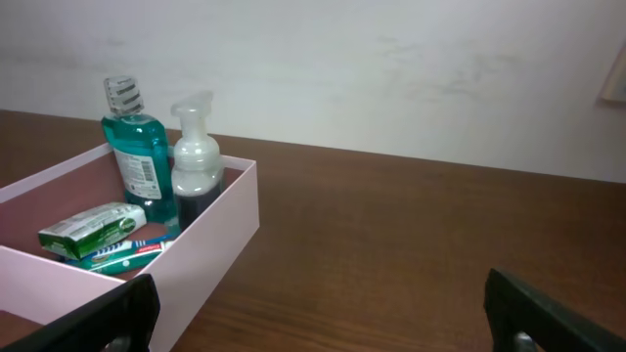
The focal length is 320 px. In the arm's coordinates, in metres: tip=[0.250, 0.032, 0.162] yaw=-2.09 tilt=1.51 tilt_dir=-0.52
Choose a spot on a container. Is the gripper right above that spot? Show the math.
Container: pixel (210, 248)
Going straight down, the gripper lands: below the picture
Error right in the picture ≈ -0.087 m
Error up in the picture ≈ 0.152 m
Picture right, in the arm's axes = (cos(yaw), sin(yaw)) = (cos(-2.09), sin(-2.09)) = (-0.496, -0.868)
Picture up, in the arm's axes = (-sin(yaw), cos(yaw)) = (0.868, -0.496)
Move = error right × picture right + error up × picture up = -0.087 × (-0.496, -0.868) + 0.152 × (0.868, -0.496) = (0.175, 0.000) m
Target = tip + move = (0.250, 0.032) + (0.175, 0.000) = (0.425, 0.032) m
Distance to move = √(0.175² + 0.000²) = 0.175 m
Lined up (within 0.02 m)? 0.175 ≥ 0.02, so no
